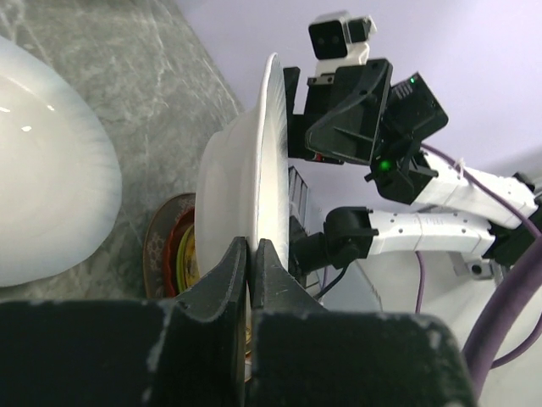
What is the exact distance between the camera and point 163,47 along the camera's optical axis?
514mm

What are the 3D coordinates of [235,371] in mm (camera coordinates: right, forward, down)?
(-8, 72, 36)

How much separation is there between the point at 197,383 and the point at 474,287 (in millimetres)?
1109

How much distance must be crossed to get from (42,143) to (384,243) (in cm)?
46.2

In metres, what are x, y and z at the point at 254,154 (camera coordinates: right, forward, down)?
(-0.007, 0.149, -0.023)

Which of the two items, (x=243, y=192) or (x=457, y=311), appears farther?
(x=457, y=311)

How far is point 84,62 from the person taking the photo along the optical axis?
13.93 inches

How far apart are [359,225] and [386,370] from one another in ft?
1.71

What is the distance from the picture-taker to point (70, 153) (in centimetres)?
26.2

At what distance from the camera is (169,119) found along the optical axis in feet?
1.48

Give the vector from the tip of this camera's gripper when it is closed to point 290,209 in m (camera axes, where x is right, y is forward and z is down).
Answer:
(0.050, 0.554, -0.009)

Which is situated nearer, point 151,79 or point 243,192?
point 243,192

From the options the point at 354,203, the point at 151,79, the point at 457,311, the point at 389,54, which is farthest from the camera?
the point at 457,311

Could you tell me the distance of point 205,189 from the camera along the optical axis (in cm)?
18.3

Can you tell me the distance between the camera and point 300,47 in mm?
675

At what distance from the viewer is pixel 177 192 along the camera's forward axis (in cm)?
40.2

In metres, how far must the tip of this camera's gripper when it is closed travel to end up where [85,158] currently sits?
0.19

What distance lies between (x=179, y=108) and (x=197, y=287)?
0.44 meters

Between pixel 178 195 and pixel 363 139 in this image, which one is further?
pixel 178 195

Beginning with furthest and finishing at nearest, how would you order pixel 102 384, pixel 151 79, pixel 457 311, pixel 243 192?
pixel 457 311 > pixel 151 79 > pixel 243 192 > pixel 102 384

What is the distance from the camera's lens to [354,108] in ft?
0.98

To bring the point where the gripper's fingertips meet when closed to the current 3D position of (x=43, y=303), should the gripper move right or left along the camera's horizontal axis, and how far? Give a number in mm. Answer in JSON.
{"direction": "left", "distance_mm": 18}

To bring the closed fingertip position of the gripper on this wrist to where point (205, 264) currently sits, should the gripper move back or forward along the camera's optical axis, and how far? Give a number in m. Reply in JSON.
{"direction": "forward", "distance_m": 0.027}

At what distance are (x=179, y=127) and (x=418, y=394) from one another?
18.63 inches

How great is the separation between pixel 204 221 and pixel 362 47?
281 millimetres

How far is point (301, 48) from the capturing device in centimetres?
67.7

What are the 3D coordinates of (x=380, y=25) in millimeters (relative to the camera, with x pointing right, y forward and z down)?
(214, 633, -346)
